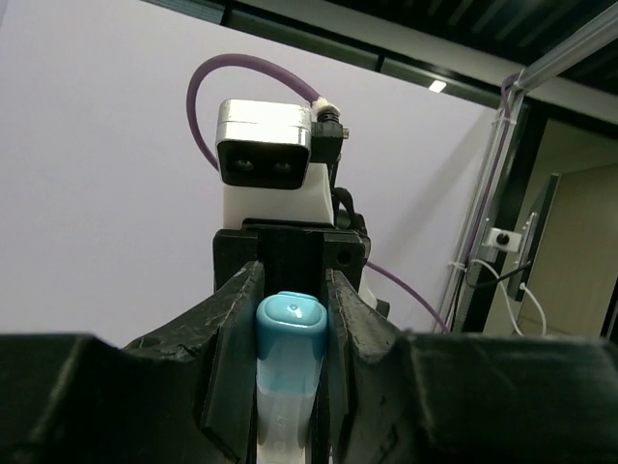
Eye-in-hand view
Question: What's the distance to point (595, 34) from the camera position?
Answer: 47.5 centimeters

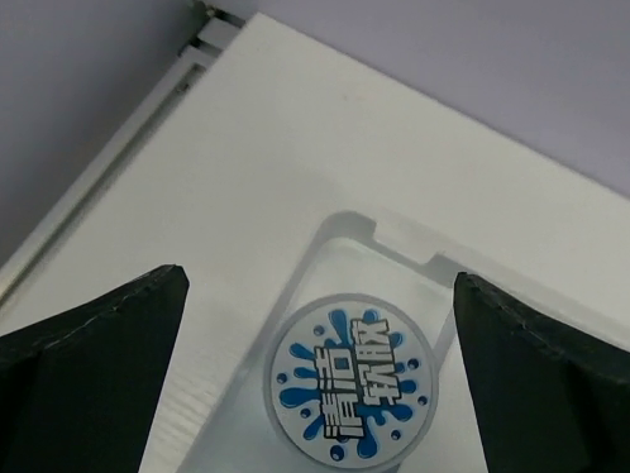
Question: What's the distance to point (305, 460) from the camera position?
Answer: 17.4 centimeters

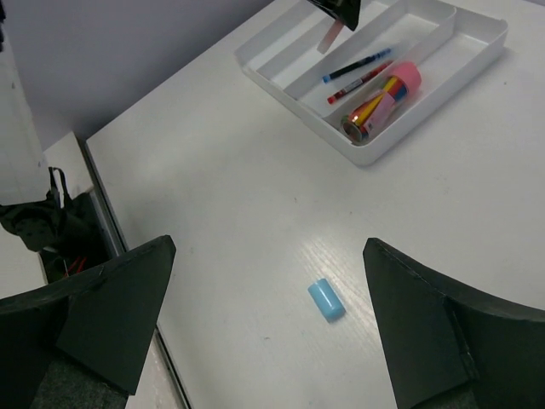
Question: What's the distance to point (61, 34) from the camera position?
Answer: 58.3 centimeters

